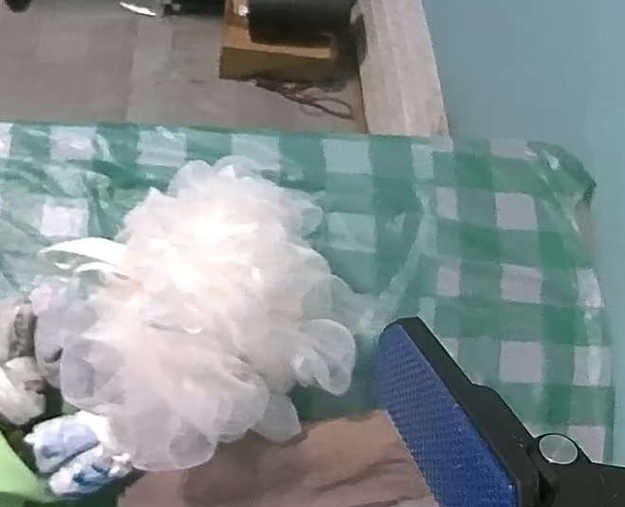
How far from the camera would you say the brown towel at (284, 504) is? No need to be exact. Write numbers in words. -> Thirteen inches
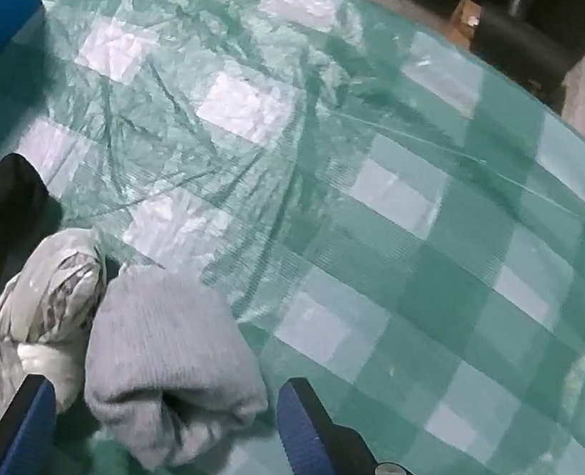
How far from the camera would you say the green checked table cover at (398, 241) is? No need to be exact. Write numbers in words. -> Six inches
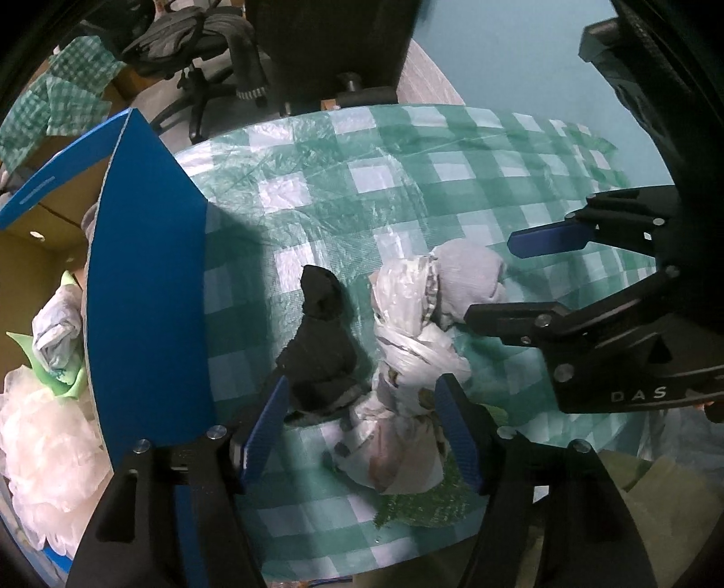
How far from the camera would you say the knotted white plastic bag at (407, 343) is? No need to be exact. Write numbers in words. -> Five inches
